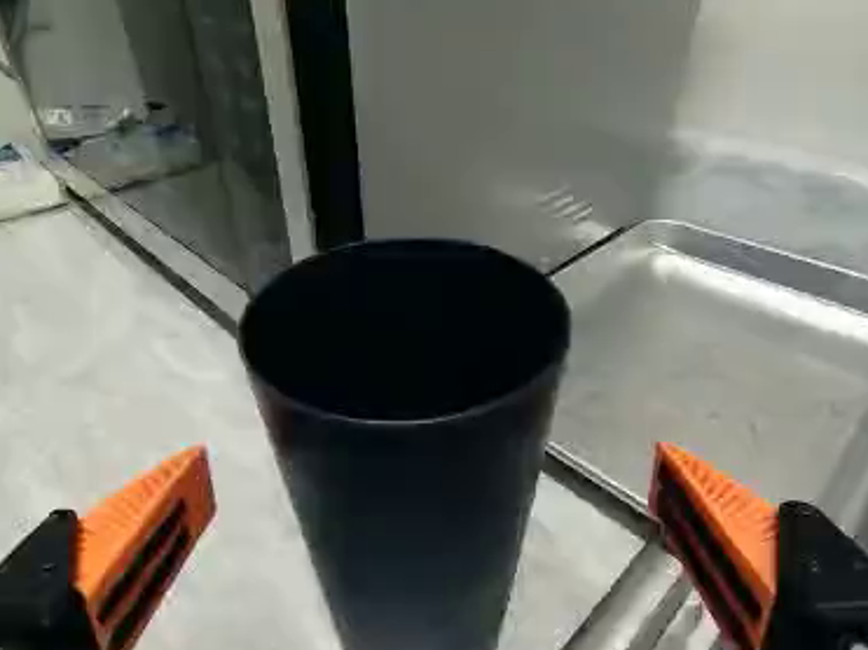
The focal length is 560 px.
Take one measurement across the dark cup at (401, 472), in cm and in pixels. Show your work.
Actual size ≈ 7.1 cm
Endpoints: (296, 508), (549, 422)
Apparent size = sqrt((549 - 296)^2 + (508 - 422)^2) = 267 px
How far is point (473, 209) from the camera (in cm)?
32.9
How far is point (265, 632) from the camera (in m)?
0.24
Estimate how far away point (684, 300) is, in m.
0.46
